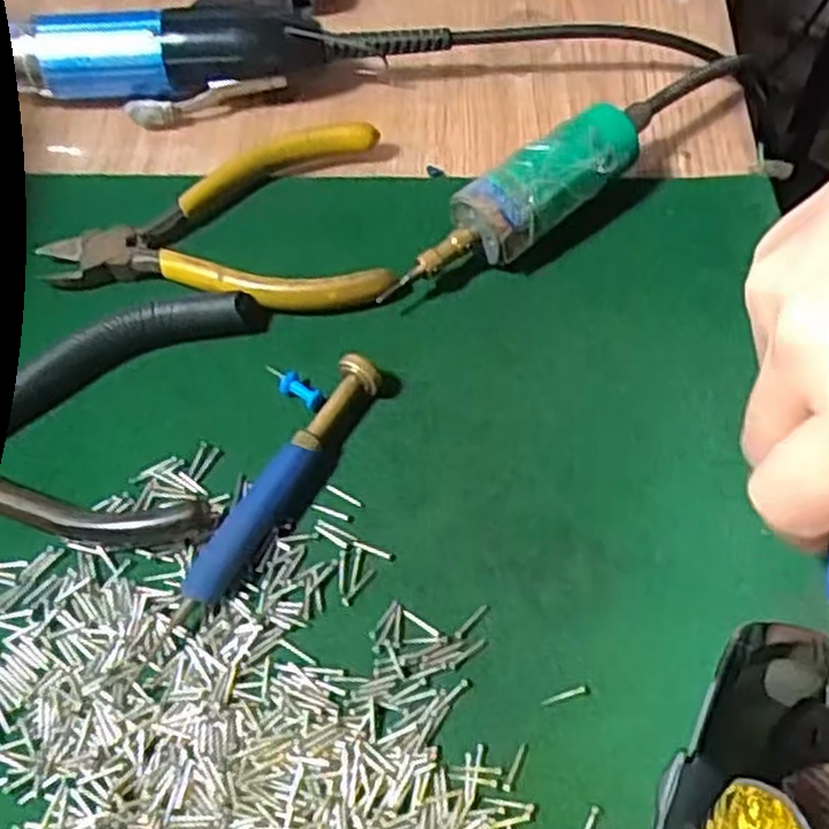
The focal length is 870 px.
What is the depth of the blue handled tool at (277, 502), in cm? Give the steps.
Opposite edges: (370, 362), (173, 627)
True size across the view ≈ 9.6 cm
Size in the image = √((370 − 173)² + (627 − 362)²) = 330 px
Depth = focal length × true size ÷ size in the image = 870 × 9.6 ÷ 330 = 25.3 cm
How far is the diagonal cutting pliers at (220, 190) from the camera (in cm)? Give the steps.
Opposite edges: (47, 279), (378, 130)
True size across the view ≈ 12.9 cm
Size in the image = √((378 − 47)² + (279 − 130)²) = 363 px
Depth = focal length × true size ÷ size in the image = 870 × 12.9 ÷ 363 = 30.9 cm
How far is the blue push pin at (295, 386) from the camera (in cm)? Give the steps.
Opposite edges: (265, 367), (322, 404)
True size across the view ≈ 2.1 cm
Size in the image = √((322 − 265)² + (404 − 367)²) = 68 px
Depth = focal length × true size ÷ size in the image = 870 × 2.1 ÷ 68 = 26.9 cm
